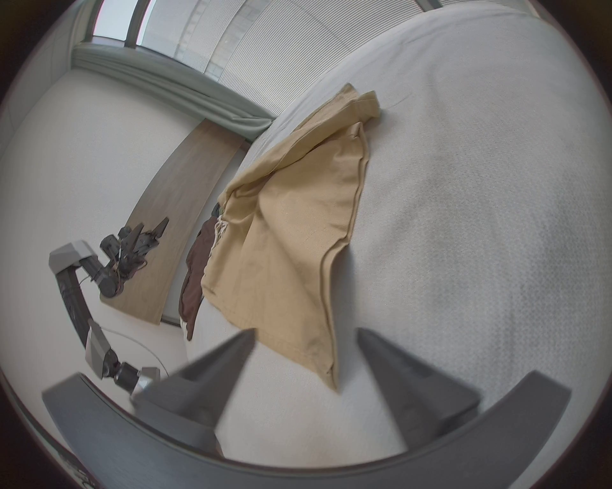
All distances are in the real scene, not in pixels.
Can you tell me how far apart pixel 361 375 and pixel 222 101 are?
1491mm

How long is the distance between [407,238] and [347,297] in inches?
1.98

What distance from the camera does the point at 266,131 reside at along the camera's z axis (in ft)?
3.280

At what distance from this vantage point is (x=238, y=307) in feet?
0.683

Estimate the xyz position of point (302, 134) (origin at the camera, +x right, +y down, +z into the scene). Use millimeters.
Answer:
(-2, -117, 155)

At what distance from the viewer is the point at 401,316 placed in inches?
2.79

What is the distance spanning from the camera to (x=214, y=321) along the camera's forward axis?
0.886ft

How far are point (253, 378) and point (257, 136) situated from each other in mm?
1424

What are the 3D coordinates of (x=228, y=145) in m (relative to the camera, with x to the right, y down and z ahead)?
(-0.598, -0.789, 1.111)

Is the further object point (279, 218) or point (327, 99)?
point (327, 99)

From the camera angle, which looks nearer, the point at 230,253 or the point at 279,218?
the point at 279,218

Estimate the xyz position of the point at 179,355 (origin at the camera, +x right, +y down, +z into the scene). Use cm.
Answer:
(-76.4, 67.4, 74.1)

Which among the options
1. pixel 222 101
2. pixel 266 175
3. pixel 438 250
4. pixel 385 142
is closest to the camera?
pixel 438 250

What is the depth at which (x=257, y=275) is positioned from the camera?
20.0 centimetres

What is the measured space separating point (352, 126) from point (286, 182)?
0.097 meters

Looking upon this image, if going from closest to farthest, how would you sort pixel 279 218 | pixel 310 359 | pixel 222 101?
pixel 310 359
pixel 279 218
pixel 222 101

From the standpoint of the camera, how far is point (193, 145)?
940 millimetres

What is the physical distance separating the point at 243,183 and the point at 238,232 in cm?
9.2

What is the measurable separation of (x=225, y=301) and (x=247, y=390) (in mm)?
148

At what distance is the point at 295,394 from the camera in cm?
9.2

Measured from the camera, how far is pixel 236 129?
1038 millimetres

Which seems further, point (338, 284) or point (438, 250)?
point (338, 284)

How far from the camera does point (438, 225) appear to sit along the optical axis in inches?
2.83
